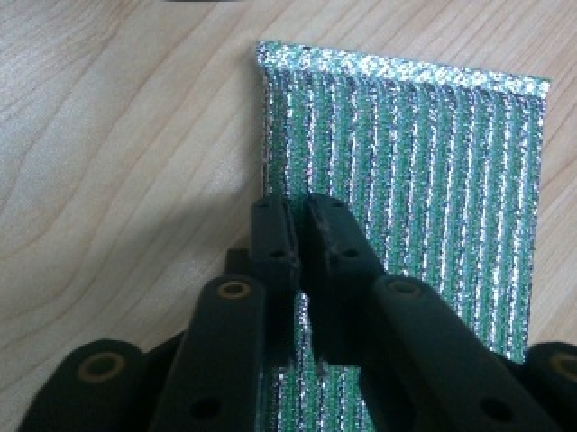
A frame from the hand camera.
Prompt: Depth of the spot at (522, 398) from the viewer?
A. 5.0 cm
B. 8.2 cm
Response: A.

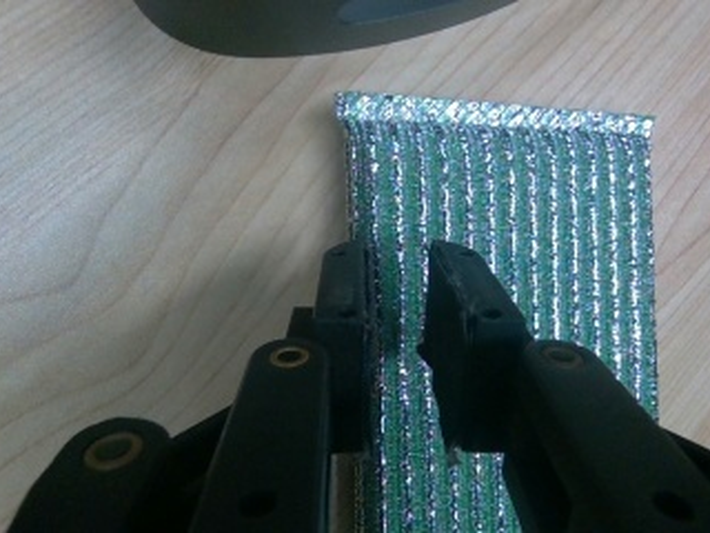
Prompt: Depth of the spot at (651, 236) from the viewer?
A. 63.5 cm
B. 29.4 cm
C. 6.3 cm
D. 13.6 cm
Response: D.

